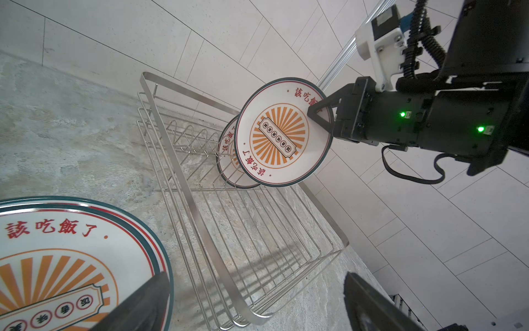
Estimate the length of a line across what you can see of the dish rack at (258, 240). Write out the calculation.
Real size ≈ 46.1 cm
Opposite edges: (137, 122), (292, 298)
Size in the image = √((292 − 137)² + (298 − 122)²) = 235 px
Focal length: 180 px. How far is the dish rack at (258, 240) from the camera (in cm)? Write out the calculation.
Depth = focal length × real size / size in the image = 180 × 46.1 / 235 = 35.3 cm
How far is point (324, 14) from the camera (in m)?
0.61
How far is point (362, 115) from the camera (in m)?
0.22
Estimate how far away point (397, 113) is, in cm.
20.3
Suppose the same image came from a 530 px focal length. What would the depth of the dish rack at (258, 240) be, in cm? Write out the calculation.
Depth = focal length × real size / size in the image = 530 × 46.1 / 235 = 104.0 cm
